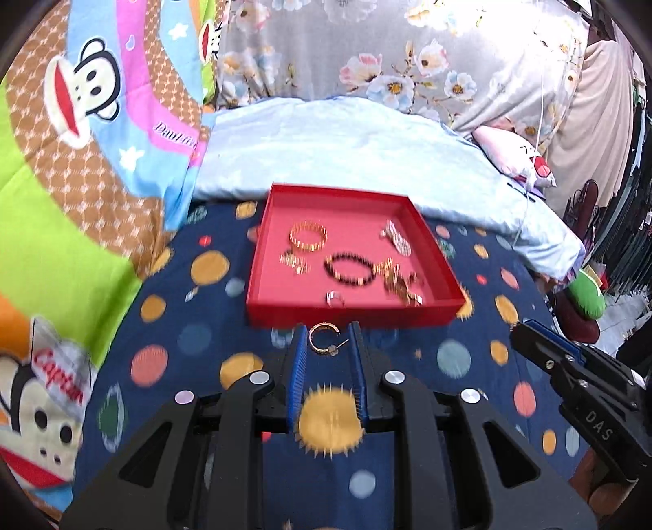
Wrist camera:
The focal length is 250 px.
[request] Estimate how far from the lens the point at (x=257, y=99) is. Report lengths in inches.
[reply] around 37.0 in
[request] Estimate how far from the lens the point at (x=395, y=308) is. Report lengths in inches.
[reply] around 9.5 in
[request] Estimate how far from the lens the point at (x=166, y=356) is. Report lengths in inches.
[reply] around 8.3 in
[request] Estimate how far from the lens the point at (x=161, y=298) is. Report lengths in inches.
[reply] around 10.3 in
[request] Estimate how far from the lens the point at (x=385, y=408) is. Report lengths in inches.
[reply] around 2.5 in
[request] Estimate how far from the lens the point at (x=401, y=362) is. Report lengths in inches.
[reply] around 9.7 in
